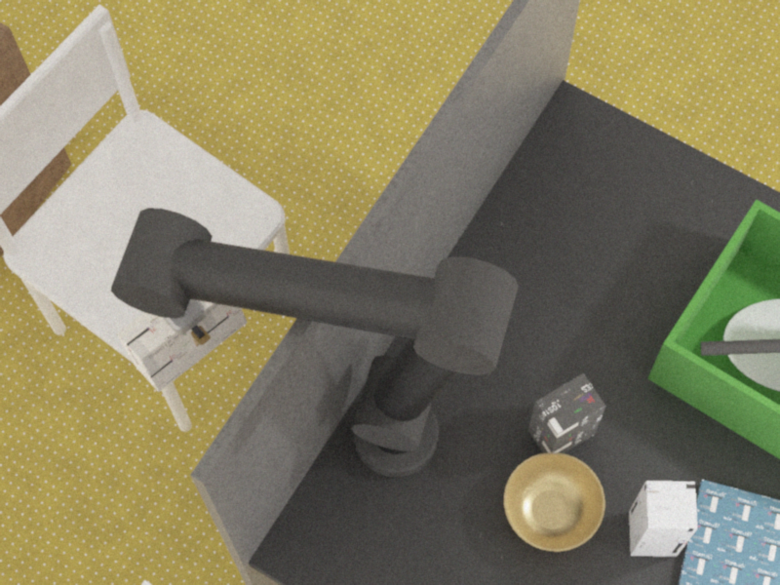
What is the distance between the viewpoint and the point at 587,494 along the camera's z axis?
2.467 metres

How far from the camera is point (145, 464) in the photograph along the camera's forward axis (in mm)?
3405

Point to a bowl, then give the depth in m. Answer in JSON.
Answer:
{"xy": [554, 501], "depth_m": 2.481}

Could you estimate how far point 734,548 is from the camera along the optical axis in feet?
7.985

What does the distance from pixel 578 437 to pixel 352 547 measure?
405 millimetres

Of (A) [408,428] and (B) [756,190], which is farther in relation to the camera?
(B) [756,190]

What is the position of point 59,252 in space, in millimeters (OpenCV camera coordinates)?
(-666, -82, 3097)

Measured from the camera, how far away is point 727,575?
2.418 m

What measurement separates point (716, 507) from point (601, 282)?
1.414ft

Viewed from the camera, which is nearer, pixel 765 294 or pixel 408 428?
pixel 408 428

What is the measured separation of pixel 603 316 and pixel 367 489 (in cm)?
50.0

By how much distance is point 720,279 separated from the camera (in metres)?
2.624

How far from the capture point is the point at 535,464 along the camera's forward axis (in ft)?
8.103

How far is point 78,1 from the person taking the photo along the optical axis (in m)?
3.855

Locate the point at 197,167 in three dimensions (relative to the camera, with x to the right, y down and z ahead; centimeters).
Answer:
(-39.7, -25.8, 316.4)

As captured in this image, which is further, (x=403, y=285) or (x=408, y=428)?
(x=408, y=428)

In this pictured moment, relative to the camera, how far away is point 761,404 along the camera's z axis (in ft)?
7.772

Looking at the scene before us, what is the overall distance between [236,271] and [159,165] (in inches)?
47.98
